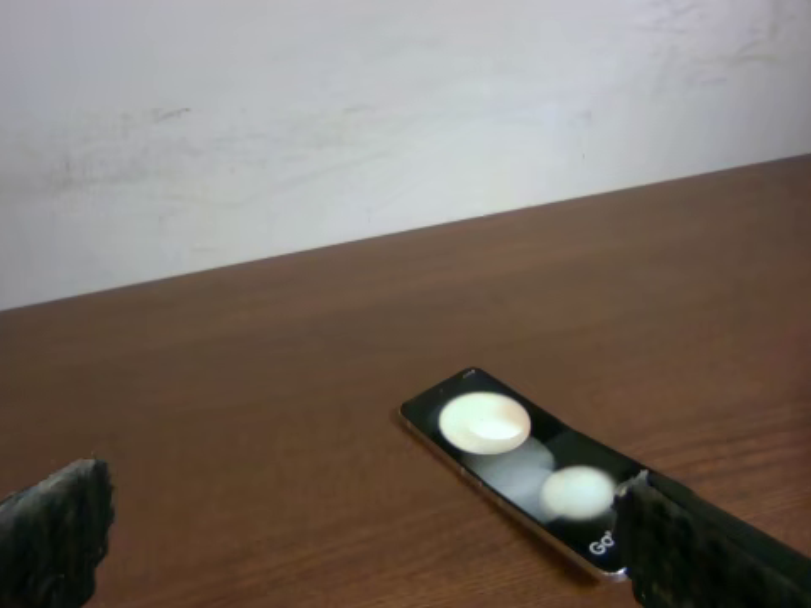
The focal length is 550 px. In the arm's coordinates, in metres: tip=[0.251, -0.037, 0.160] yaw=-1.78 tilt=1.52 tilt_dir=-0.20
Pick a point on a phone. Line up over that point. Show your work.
Phone: pixel (549, 480)
Spot straight below the gripper: below the image
Gap right in the image ≈ 0.072 m
Gap up in the image ≈ 0.146 m
Image right, in the arm's axes = (cos(yaw), sin(yaw)) = (cos(-1.78), sin(-1.78)) = (-0.208, -0.978)
Image up, in the arm's axes = (-sin(yaw), cos(yaw)) = (0.978, -0.208)
Move = gap right × image right + gap up × image up = 0.072 × (-0.208, -0.978) + 0.146 × (0.978, -0.208) = (0.128, -0.101) m
Goal = tip + move = (0.251, -0.037) + (0.128, -0.101) = (0.379, -0.138) m
Length of the move = √(0.128² + (-0.101)²) = 0.163 m
Lined up before moving (within 0.02 m)? 0.163 ≥ 0.02, so no
